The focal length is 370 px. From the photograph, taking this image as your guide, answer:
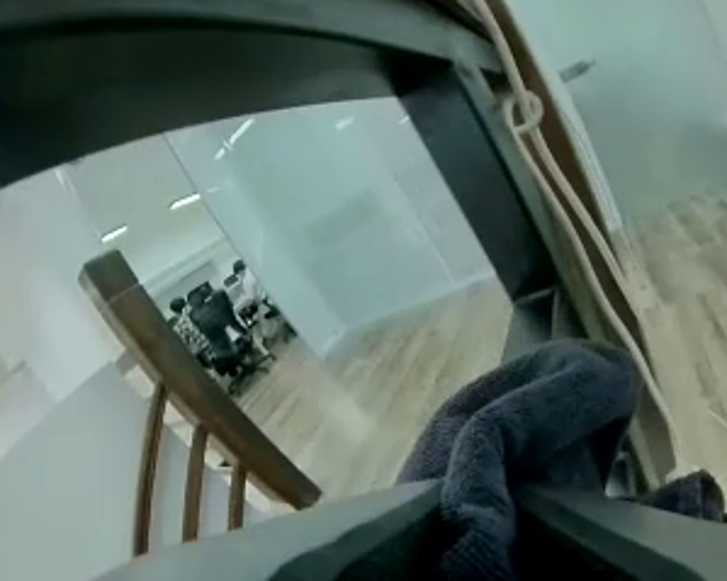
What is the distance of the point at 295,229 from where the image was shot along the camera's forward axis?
3.076 metres

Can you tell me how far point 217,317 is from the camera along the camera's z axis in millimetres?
3792

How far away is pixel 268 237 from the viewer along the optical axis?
10.268ft

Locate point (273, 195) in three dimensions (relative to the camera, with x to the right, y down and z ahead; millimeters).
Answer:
(-738, -756, 3017)

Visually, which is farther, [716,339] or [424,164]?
[424,164]

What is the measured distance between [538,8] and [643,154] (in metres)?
1.065

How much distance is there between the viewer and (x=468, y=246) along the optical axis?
2448 millimetres

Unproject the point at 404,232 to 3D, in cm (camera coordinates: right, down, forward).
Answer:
(28.5, -42.1, 262.1)

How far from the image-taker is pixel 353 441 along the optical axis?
1736 millimetres

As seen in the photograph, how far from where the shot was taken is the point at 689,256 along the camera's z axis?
1.225 metres

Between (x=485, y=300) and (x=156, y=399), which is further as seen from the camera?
(x=485, y=300)

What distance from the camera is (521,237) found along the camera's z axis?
194 millimetres

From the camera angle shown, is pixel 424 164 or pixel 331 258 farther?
pixel 331 258

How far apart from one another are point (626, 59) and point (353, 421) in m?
2.527

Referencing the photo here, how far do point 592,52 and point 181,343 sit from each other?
2.445 meters

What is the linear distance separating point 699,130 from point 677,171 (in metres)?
0.287

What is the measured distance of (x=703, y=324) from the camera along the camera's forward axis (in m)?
0.892

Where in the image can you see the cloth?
(533, 414)
